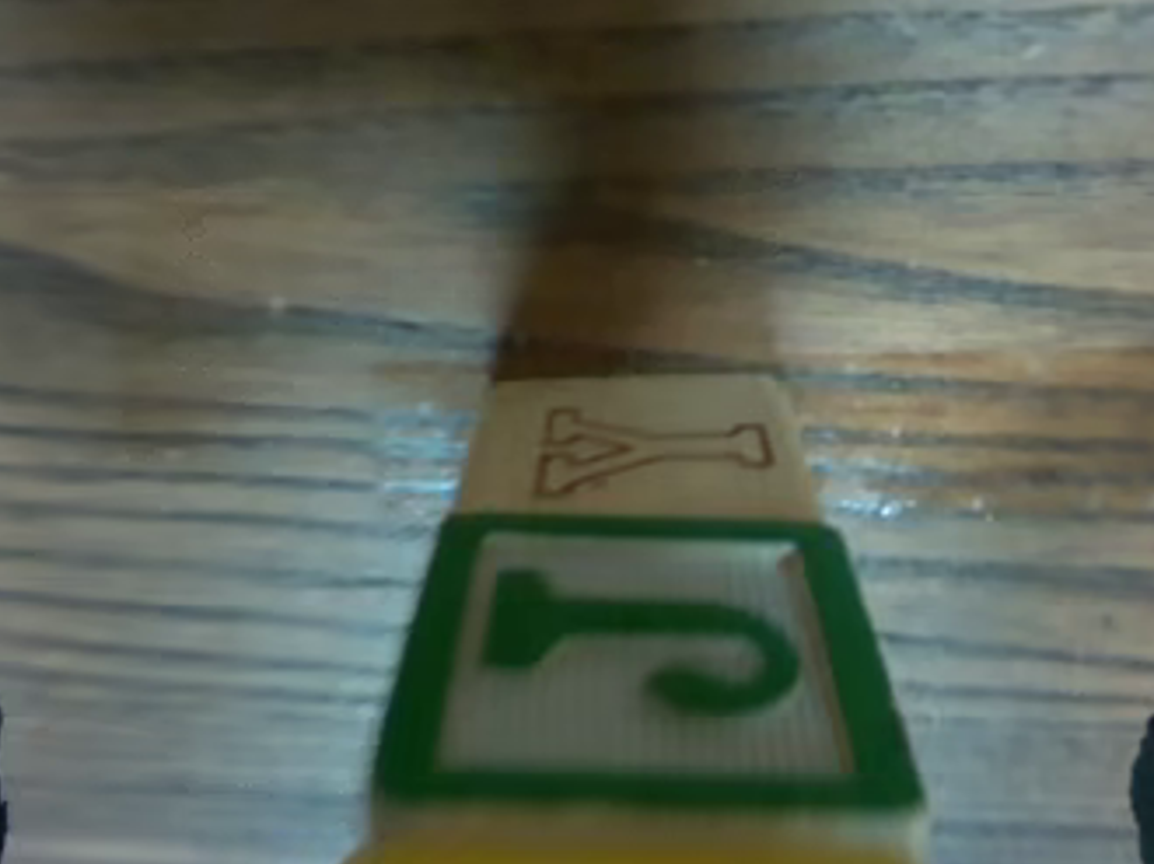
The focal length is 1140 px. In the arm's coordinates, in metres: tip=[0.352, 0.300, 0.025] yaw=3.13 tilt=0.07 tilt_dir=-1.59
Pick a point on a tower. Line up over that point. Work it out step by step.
Tower: pixel (662, 662)
Going straight down, the gripper lands at: (598, 567)
Gap right in the picture: about 0.005 m
Gap up in the picture: about 0.023 m, ignoring height (the point only appears below the landing spot because of the viewpoint)
Picture right, in the arm's axes = (cos(yaw), sin(yaw)) = (cos(3.13), sin(3.13)) = (-1.000, 0.012)
Picture up, in the arm's axes = (-sin(yaw), cos(yaw)) = (-0.012, -1.000)
Move = gap right * picture right + gap up * picture up = 0.005 * (-1.000, 0.012) + 0.023 * (-0.012, -1.000) = (-0.005, -0.023) m
Target = tip + move = (0.352, 0.300) + (-0.005, -0.023) = (0.347, 0.277) m
Length of the move = sqrt((-0.005)^2 + (-0.023)^2) = 0.024 m
Lined up before moving (within 0.02 m)? 0.024 >= 0.02, so no
